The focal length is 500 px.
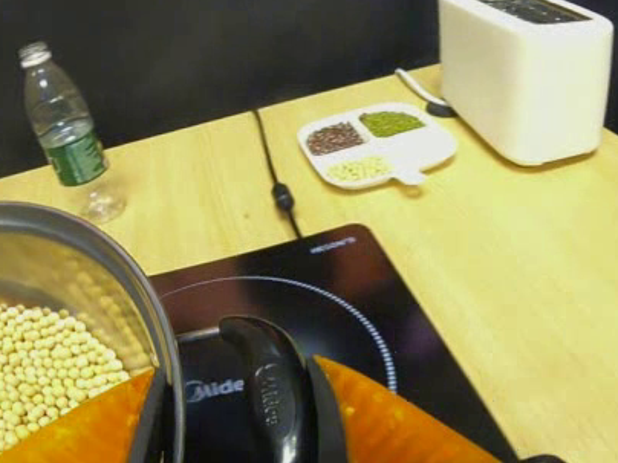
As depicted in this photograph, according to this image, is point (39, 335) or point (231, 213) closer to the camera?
point (39, 335)

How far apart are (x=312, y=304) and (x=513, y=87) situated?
276mm

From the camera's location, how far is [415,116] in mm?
541

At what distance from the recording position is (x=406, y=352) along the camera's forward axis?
26.0 cm

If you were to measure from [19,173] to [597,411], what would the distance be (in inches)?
31.75

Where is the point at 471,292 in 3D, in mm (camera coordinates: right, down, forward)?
(122, 54, 348)

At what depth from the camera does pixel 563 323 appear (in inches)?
12.05

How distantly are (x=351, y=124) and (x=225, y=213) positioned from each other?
0.192 metres

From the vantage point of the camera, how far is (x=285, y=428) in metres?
0.132

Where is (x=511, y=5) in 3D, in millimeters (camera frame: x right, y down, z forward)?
(208, -234, 397)

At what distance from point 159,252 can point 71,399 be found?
0.251 meters

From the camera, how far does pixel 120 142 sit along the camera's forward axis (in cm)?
69.5

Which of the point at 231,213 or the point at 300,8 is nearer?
the point at 231,213

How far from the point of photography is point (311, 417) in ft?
0.442

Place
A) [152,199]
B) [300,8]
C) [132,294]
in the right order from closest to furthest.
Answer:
[132,294], [152,199], [300,8]

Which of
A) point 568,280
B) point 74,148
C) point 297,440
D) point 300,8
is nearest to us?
point 297,440

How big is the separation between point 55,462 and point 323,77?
2.331 feet

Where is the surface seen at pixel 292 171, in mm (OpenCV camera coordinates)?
(-17, -72, 518)

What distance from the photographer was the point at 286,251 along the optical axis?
0.351 metres

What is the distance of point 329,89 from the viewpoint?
2.393 feet

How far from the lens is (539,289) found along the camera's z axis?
335 mm

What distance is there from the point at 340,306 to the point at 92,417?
197mm
